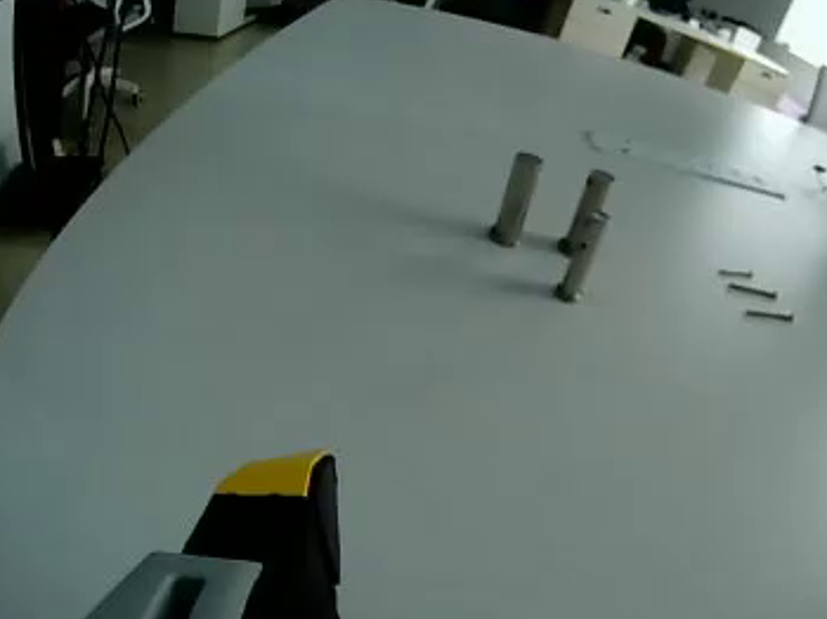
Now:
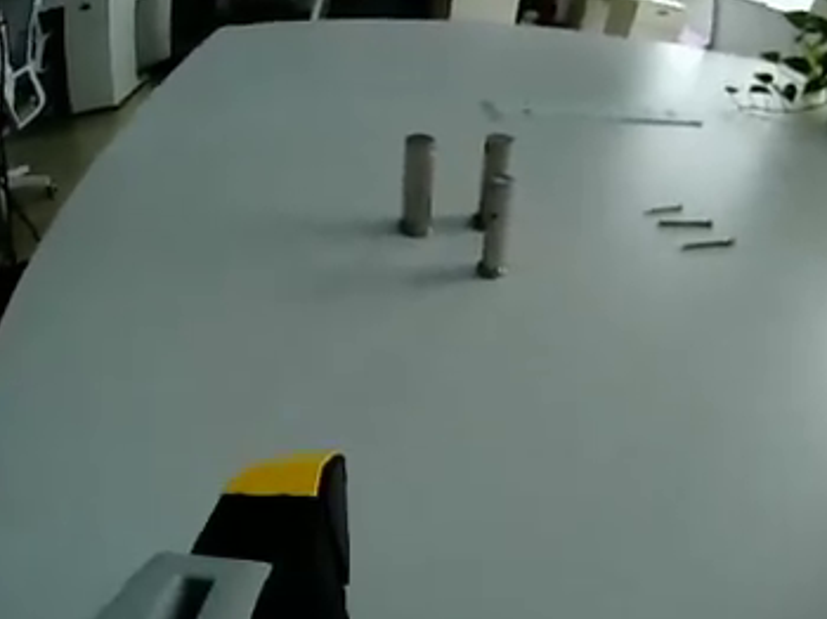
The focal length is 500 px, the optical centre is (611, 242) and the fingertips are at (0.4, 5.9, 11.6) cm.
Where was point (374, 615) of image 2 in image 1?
[377, 608]
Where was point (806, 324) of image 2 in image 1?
out of view
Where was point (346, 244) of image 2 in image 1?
[430, 240]
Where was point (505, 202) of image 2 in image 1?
[596, 237]
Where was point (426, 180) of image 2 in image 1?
[526, 197]
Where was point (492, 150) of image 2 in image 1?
[594, 185]
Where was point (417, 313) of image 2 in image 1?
[482, 323]
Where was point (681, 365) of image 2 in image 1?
[726, 423]
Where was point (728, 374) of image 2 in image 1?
[767, 442]
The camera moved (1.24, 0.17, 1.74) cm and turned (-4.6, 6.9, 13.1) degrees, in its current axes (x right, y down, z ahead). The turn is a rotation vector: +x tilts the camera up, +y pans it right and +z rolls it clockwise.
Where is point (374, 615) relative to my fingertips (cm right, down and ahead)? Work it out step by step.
In image 1: (377, 608)
Lens distortion: too large to triangulate
Depth ≈ 12.4 cm
Right of the camera ≈ -8.3 cm
Down from the camera ≈ 13.1 cm
From the fingertips = (right, down, depth) - fingertips = (-8.3, 13.1, 12.4) - (0.4, 5.9, 11.6) = (-8.7, 7.2, 0.8) cm
Between the fingers? no
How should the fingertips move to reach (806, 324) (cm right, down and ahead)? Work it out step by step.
In image 1: out of view, so can't triangulate
Depth ≈ 33.3 cm
Right of the camera ≈ 13.9 cm
Down from the camera ≈ 5.8 cm
From the fingertips = (right, down, depth) - fingertips = (13.9, 5.8, 33.3) - (0.4, 5.9, 11.6) = (13.5, -0.1, 21.7) cm
Between the fingers? no
